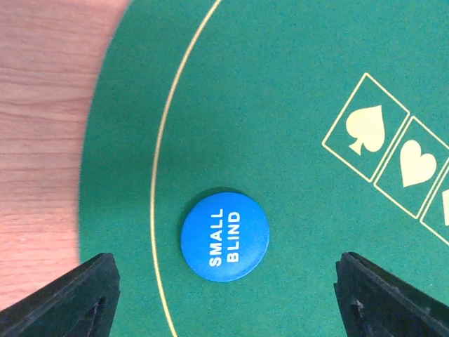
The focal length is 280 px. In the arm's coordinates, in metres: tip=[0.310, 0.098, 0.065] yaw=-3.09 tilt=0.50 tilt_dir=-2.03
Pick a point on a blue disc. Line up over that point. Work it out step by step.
Blue disc: pixel (225, 234)
Going straight down, the gripper lands at: (201, 235)
Gap right in the picture ≈ 0.013 m
Gap up in the picture ≈ -0.001 m
Picture right, in the arm's axes = (cos(yaw), sin(yaw)) = (cos(-3.09), sin(-3.09)) = (-0.999, -0.052)
Picture up, in the arm's axes = (-sin(yaw), cos(yaw)) = (0.052, -0.999)
Move = gap right × picture right + gap up × picture up = 0.013 × (-0.999, -0.052) + (-0.001) × (0.052, -0.999) = (-0.013, 0.000) m
Goal = tip + move = (0.310, 0.098) + (-0.013, 0.000) = (0.297, 0.098) m
Distance to move = √((-0.013)² + 0.000²) = 0.013 m
Lined up before moving (within 0.02 m)? 0.013 < 0.02, so yes
